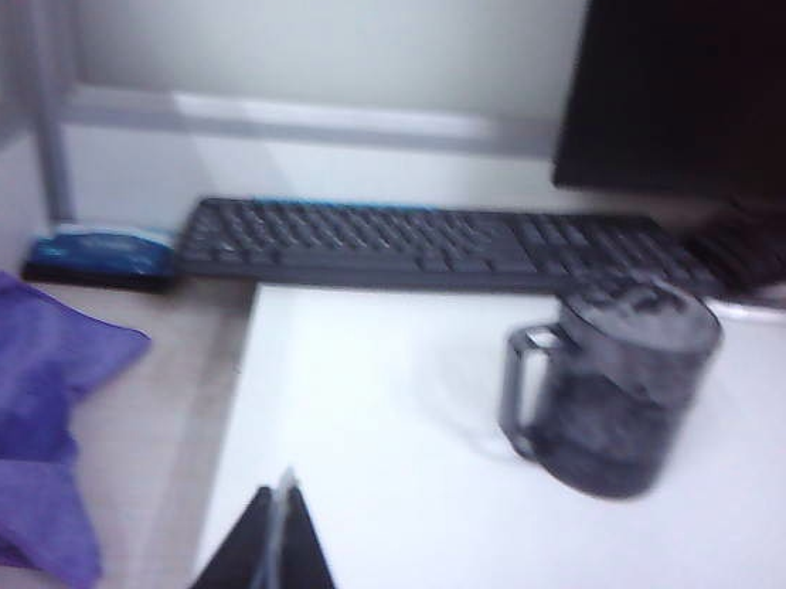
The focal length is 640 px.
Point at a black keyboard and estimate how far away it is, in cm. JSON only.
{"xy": [302, 242], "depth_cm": 53.9}
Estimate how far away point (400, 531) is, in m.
0.317
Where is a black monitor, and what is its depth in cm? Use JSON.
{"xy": [677, 106], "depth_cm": 49.7}
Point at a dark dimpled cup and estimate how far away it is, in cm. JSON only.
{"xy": [630, 347], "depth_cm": 30.3}
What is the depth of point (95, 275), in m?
0.585
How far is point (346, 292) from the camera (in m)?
0.515
